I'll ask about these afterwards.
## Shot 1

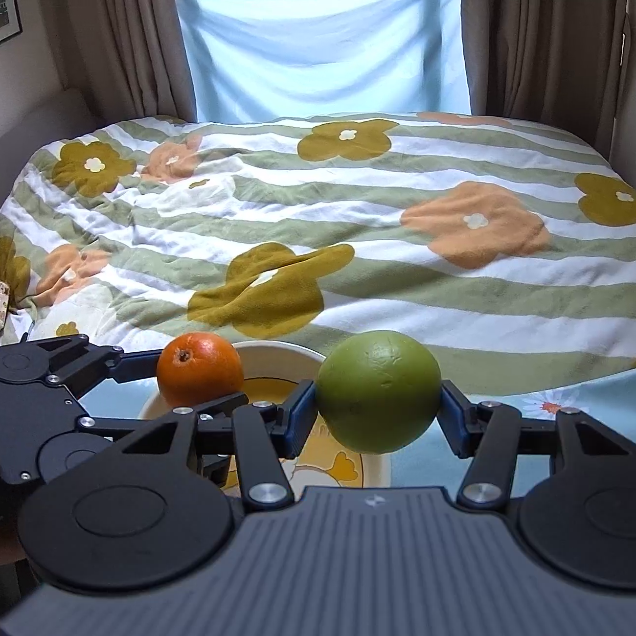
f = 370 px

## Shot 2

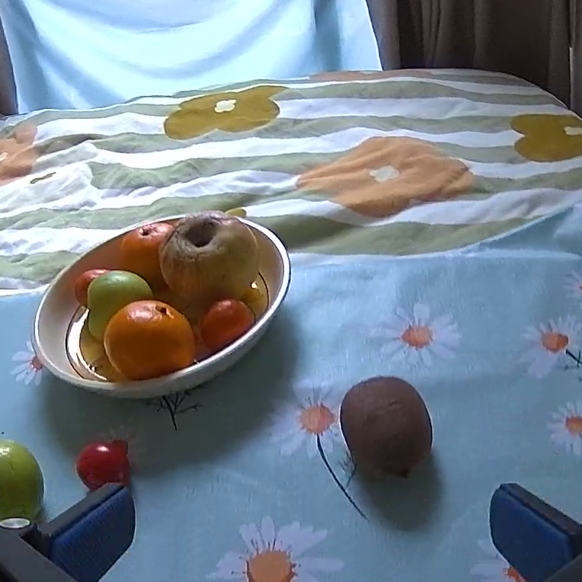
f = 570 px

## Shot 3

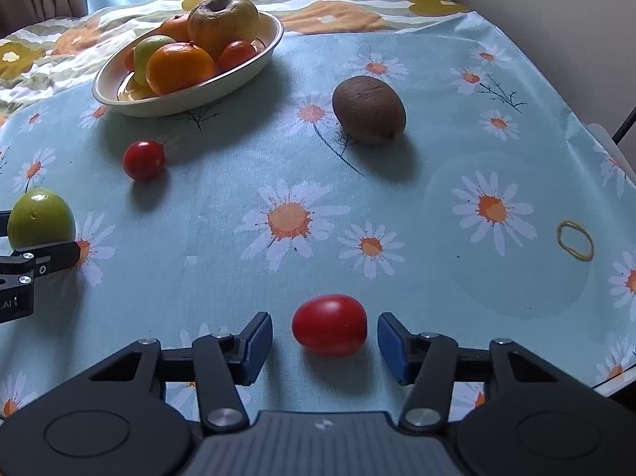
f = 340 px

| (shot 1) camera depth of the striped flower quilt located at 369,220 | 71 cm |
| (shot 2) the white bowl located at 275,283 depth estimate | 42 cm |
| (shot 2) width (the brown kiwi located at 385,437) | 5 cm |
